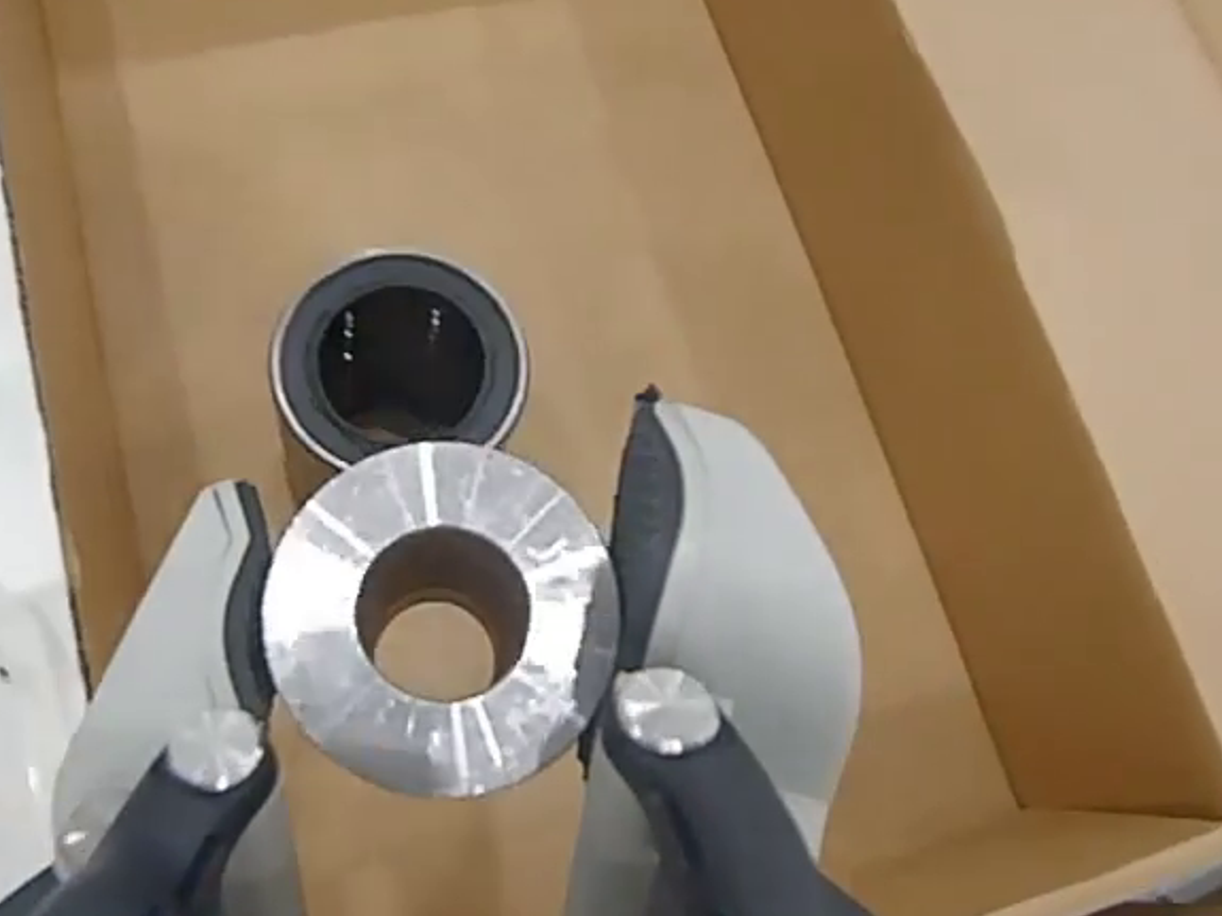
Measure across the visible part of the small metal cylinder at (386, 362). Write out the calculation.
Physical size ≈ 4.9 cm
Edges: (274, 396), (515, 325)
Apparent size = √((515 − 274)² + (396 − 325)²) = 251 px
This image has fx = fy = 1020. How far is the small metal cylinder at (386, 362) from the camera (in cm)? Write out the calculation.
Depth = focal length × physical size ÷ apparent size = 1020 × 4.9 ÷ 251 = 19.9 cm
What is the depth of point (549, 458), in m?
0.269
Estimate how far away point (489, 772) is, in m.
0.102
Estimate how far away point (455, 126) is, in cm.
29.6
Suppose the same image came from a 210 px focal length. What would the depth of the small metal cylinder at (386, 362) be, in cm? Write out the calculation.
Depth = focal length × physical size ÷ apparent size = 210 × 4.9 ÷ 251 = 4.1 cm
